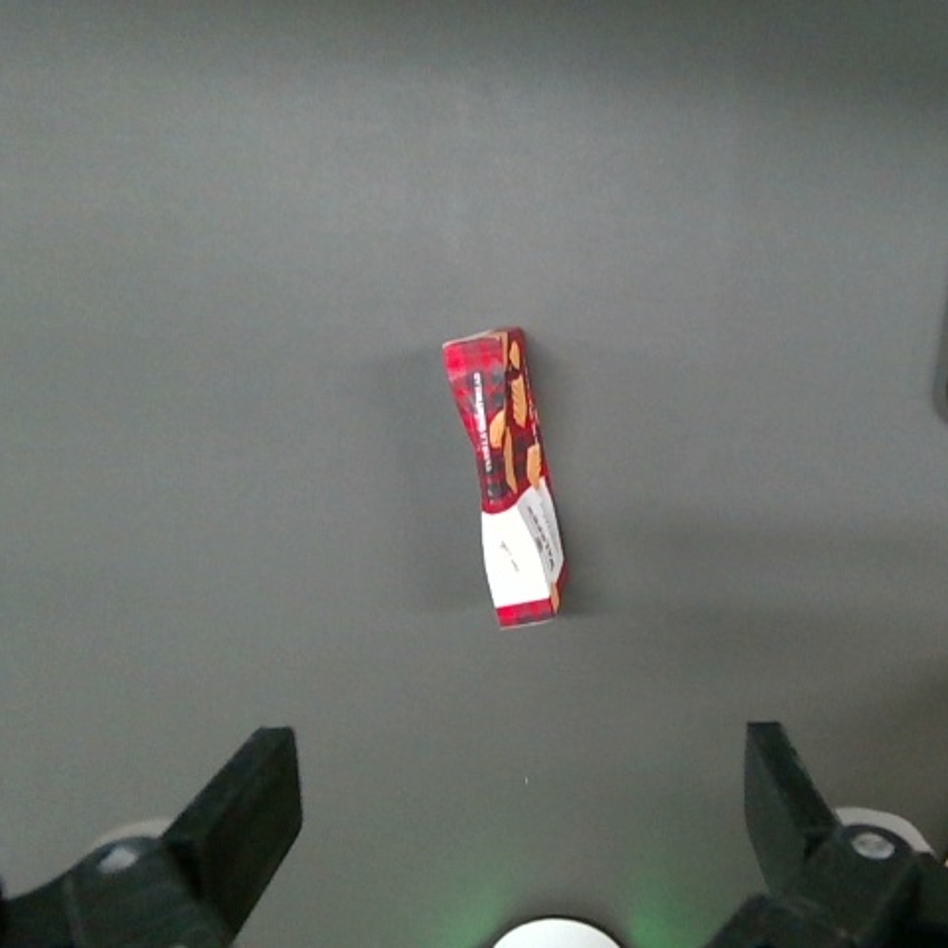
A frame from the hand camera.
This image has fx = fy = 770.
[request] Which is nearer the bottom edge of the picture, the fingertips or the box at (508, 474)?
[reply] the fingertips
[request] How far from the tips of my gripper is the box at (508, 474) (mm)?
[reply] 390 mm
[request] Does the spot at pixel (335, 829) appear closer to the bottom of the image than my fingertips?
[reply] yes
